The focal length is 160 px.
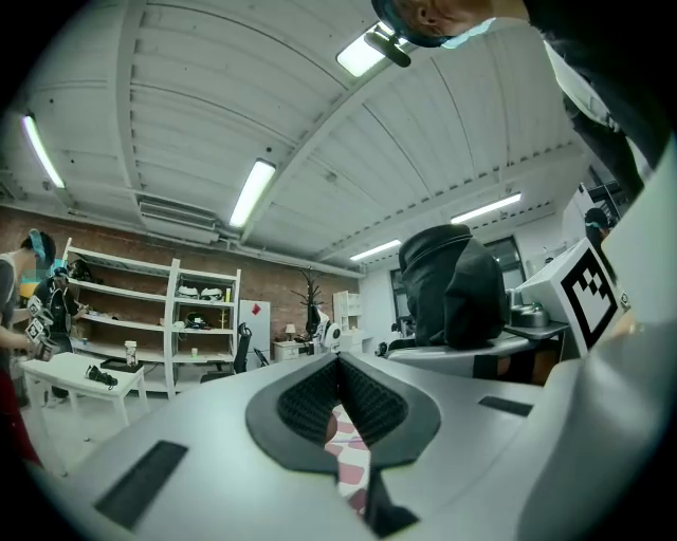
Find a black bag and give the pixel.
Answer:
(454,285)

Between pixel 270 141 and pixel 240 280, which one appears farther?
pixel 240 280

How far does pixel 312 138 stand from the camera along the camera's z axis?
3.750 feet

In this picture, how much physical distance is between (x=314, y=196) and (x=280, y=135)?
0.980 metres

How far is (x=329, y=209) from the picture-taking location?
250.0 cm

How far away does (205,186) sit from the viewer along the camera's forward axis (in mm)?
1659

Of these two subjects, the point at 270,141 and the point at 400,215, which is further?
the point at 400,215

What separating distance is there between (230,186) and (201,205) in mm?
633

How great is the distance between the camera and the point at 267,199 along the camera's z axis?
1.843 meters

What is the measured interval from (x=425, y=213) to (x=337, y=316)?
124.22 inches

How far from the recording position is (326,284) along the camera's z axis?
14.475 feet

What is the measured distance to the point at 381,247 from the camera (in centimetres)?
317.3

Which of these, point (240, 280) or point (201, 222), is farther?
point (240, 280)

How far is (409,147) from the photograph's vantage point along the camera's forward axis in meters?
1.431

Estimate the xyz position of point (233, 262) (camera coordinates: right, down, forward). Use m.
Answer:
(-2.112, -0.192, 2.894)

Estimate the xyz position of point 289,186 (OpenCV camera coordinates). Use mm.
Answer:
(-650, -1151, 1946)

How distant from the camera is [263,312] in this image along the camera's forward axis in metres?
2.539

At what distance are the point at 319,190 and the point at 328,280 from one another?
9.183 feet
